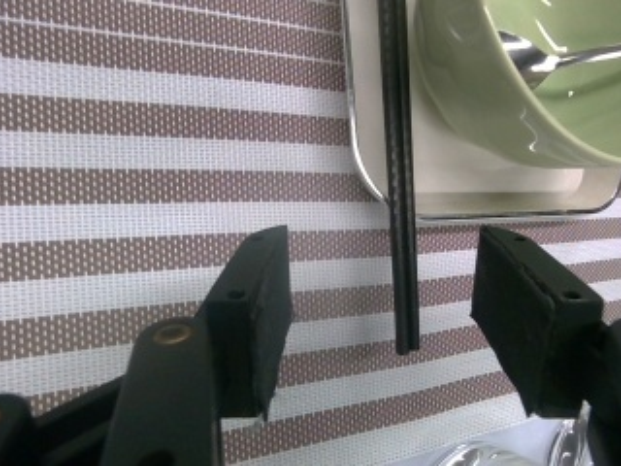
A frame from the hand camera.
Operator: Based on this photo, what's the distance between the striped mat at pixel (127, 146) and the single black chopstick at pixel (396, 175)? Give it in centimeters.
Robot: About 9.2 centimeters.
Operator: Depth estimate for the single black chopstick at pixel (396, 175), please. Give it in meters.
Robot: About 0.150 meters.
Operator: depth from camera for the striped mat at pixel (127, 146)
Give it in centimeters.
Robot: About 14.2 centimeters.
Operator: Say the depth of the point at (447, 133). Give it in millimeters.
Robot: About 182 millimeters.
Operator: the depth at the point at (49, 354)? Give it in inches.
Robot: About 5.1 inches.
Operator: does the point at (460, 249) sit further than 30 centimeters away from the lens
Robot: No.
